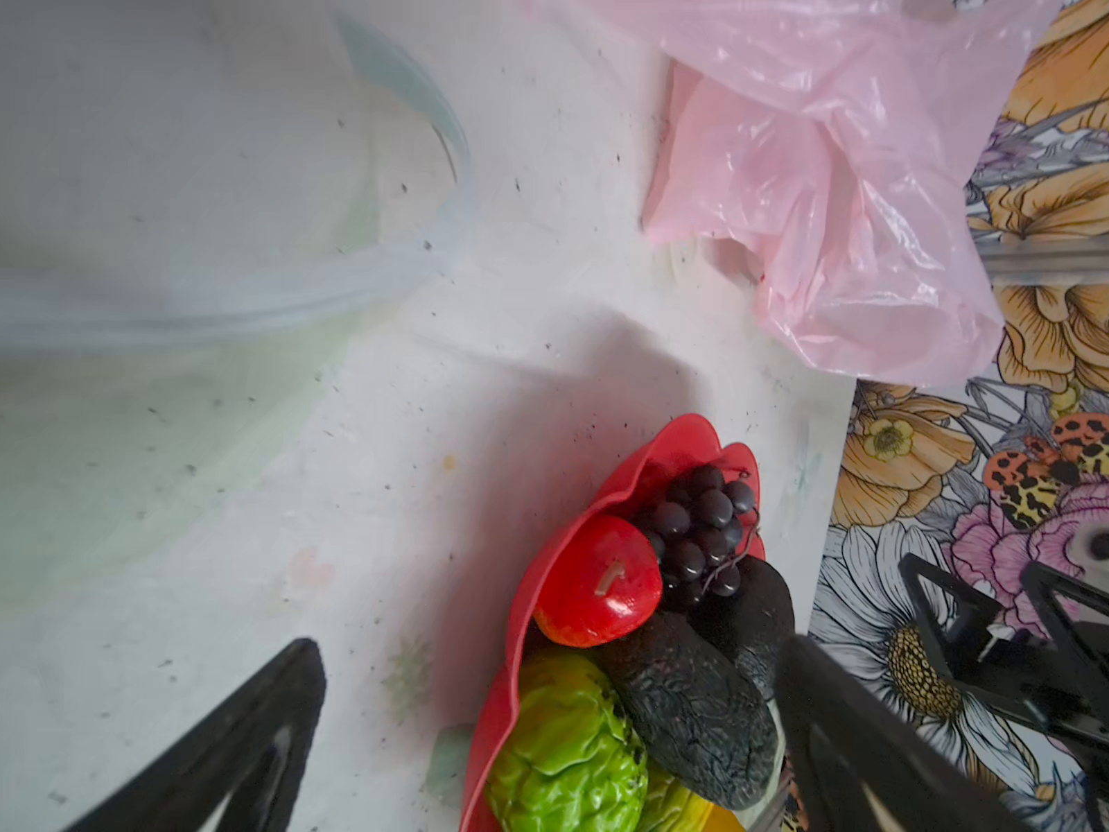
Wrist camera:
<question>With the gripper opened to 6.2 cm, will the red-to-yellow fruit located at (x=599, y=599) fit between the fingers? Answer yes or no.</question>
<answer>yes</answer>
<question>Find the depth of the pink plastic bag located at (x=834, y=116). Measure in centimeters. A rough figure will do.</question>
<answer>20</answer>
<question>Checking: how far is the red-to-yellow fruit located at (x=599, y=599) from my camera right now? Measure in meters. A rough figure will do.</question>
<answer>0.18</answer>
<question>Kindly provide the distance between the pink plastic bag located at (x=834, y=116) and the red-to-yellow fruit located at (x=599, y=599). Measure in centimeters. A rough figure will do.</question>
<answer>21</answer>
